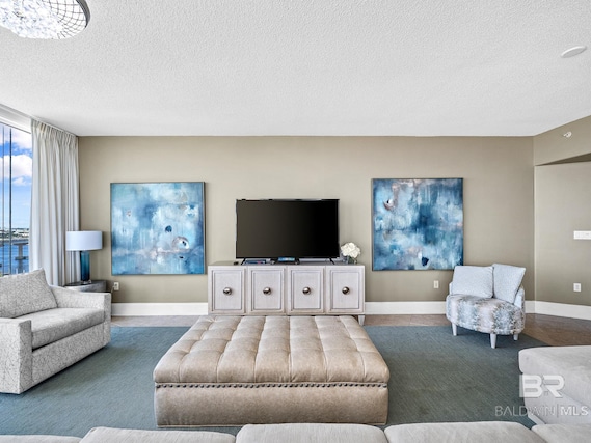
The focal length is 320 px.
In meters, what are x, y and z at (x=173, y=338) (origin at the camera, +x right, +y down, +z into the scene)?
(-1.38, 1.33, 3.57)

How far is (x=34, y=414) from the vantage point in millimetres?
2132

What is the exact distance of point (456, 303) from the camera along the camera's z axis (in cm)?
369

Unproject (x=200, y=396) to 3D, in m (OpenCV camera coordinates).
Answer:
(-0.59, 1.09, 1.97)

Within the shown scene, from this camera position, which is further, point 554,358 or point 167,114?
point 167,114

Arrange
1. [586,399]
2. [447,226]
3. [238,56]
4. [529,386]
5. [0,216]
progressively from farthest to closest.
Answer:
[447,226]
[0,216]
[238,56]
[529,386]
[586,399]

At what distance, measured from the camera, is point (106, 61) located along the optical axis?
244cm

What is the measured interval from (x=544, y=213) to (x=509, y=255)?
77cm

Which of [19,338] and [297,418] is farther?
[19,338]

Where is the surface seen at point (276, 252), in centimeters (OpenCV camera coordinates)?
(-26, 43, 435)

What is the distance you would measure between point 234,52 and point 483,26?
66.1 inches

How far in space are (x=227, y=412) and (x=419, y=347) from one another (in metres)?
2.19

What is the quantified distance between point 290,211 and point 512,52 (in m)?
2.83

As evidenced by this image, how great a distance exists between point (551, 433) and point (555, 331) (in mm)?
3366

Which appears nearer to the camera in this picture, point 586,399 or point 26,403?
point 586,399

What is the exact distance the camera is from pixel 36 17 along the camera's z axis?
1.68 metres

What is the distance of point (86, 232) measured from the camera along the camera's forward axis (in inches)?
158

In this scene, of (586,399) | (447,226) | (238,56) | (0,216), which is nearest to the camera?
(586,399)

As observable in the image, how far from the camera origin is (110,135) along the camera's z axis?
4522 mm

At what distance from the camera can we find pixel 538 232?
4.61 meters

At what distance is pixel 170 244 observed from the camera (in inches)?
177

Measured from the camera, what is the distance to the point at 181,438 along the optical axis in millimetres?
1174

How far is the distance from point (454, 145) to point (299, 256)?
277 cm
